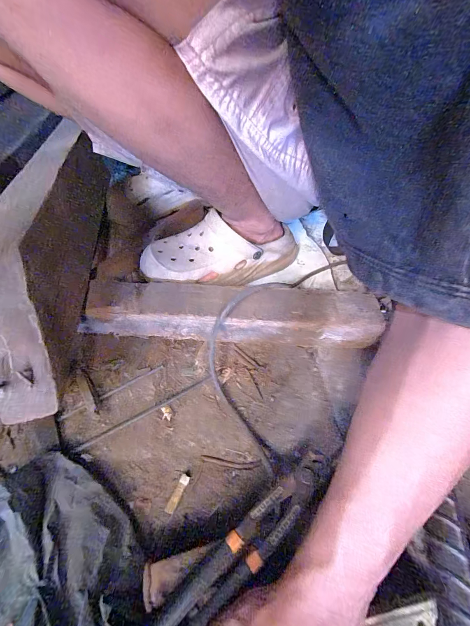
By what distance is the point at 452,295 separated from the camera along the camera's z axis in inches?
5.48

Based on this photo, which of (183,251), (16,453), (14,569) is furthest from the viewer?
(183,251)

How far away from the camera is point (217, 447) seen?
1.074 ft

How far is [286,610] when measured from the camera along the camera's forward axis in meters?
0.183

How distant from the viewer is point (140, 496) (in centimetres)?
29.9

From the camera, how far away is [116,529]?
0.264 m

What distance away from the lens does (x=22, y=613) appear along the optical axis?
0.755ft

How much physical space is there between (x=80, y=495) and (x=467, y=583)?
12.83 inches

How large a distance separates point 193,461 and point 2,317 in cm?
25.0

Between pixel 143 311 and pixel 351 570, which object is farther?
pixel 143 311

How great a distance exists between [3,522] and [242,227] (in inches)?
17.09

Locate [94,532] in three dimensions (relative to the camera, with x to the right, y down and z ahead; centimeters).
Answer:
(-13.0, 20.3, 26.1)

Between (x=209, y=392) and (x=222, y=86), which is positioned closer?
(x=222, y=86)

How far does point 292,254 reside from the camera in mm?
539

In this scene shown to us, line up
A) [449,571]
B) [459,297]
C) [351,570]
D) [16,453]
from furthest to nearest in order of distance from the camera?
1. [16,453]
2. [449,571]
3. [351,570]
4. [459,297]

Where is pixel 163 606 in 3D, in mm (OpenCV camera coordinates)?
(-56, 230, 221)

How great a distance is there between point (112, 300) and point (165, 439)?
20.8 centimetres

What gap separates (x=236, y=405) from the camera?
14.05 inches

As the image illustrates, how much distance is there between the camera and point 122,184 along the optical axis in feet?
1.958

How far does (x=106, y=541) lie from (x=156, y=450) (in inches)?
3.58

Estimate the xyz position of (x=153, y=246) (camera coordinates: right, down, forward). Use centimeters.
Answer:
(-13.2, -10.7, 45.8)

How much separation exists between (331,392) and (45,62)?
40.1 cm

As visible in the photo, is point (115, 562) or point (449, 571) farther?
point (115, 562)
